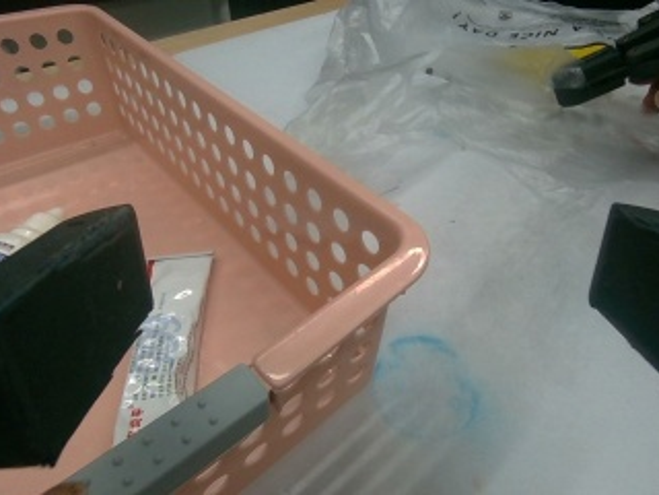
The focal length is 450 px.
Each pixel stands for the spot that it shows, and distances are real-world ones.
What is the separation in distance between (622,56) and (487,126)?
9.7 cm

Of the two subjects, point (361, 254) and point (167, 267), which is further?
point (167, 267)

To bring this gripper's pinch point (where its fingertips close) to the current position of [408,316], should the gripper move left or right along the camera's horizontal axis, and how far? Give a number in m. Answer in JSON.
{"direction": "right", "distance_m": 0.029}

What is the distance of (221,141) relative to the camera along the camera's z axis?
0.211 meters

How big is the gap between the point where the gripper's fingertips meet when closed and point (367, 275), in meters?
0.019

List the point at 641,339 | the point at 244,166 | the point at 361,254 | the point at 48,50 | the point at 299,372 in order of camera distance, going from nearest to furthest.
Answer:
the point at 641,339, the point at 299,372, the point at 361,254, the point at 244,166, the point at 48,50

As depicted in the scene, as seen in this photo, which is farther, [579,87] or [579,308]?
[579,87]

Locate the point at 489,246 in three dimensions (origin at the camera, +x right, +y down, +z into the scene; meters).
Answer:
(0.091, -0.001, 0.250)

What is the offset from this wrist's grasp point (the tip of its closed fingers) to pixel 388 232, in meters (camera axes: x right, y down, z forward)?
(0.009, 0.000, 0.035)

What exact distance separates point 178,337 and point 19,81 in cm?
20.9

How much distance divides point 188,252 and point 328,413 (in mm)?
119

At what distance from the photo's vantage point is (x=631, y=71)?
11.02 inches

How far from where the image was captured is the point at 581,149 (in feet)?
1.061

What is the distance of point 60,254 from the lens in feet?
0.216

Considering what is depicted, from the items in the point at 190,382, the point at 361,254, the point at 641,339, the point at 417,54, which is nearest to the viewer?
the point at 641,339

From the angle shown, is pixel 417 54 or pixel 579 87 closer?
pixel 579 87

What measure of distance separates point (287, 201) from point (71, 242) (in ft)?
0.394

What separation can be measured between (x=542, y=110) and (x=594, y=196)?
112 mm

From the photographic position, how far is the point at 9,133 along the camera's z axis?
289 mm

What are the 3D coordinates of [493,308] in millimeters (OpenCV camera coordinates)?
(81, 30, 218)

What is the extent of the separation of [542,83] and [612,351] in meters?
0.277

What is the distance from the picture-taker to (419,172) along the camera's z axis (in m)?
0.302

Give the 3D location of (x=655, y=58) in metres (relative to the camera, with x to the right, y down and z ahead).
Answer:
(0.200, -0.116, 0.263)

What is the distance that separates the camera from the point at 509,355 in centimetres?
19.9

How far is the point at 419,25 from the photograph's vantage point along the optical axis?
45.7 centimetres

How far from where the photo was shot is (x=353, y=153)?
318 mm

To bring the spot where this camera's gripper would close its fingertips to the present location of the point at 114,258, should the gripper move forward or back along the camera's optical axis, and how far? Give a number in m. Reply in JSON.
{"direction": "back", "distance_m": 0.032}
